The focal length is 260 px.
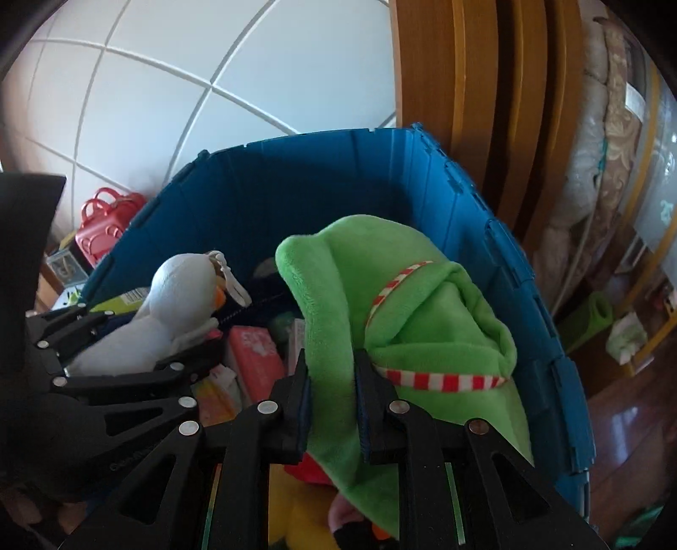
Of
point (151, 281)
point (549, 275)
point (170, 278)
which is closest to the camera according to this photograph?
point (170, 278)

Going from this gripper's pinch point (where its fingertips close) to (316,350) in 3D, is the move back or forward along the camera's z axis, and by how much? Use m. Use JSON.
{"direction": "back", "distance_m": 0.028}

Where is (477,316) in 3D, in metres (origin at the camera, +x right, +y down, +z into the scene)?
(0.080, 0.015, 0.128)

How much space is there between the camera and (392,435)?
0.215 ft

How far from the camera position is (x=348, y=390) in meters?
0.10

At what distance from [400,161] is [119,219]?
0.68 metres

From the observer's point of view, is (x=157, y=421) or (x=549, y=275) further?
(x=549, y=275)

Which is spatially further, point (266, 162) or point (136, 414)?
point (266, 162)

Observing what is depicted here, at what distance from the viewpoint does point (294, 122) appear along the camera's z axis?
0.52m

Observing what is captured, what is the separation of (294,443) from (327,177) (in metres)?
0.44

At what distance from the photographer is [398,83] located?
1.256 ft

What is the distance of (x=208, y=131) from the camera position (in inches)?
19.94

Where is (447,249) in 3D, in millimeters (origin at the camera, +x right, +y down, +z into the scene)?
(118, -40, 250)

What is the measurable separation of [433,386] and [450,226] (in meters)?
0.19

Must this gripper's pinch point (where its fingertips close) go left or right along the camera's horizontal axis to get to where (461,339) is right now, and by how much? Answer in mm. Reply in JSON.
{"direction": "right", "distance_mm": 55}

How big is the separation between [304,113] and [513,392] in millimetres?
628

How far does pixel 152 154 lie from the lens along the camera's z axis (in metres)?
0.52

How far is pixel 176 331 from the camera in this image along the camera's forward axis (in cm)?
12.6

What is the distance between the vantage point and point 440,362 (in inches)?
3.74

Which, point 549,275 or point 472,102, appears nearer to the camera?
point 472,102

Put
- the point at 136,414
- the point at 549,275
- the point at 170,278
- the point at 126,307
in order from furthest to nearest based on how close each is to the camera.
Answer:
the point at 549,275
the point at 126,307
the point at 170,278
the point at 136,414

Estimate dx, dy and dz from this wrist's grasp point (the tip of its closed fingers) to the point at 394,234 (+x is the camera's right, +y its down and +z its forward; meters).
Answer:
(0.038, -0.071, 0.035)

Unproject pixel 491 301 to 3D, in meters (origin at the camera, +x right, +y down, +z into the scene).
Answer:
(0.112, 0.010, 0.160)

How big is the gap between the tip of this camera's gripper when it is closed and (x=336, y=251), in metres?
0.06

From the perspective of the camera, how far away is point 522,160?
1.399ft

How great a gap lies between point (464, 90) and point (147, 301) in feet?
1.84

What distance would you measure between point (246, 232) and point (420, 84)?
18.29 inches
